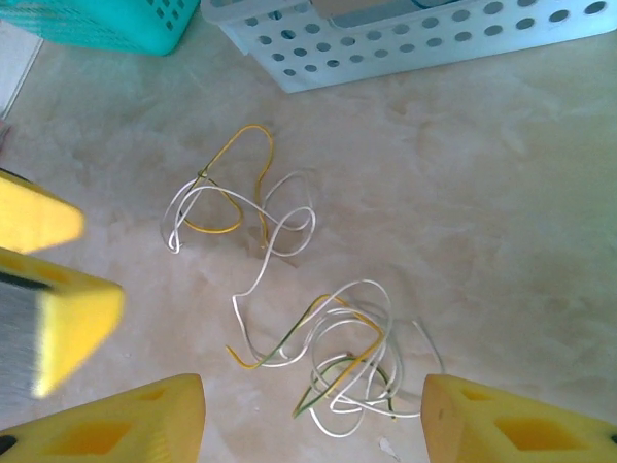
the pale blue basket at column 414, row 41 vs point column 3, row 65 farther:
Point column 3, row 65
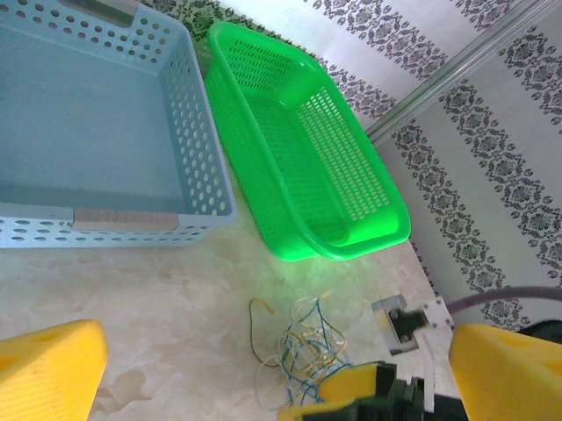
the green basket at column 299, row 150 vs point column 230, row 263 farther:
The green basket at column 299, row 150
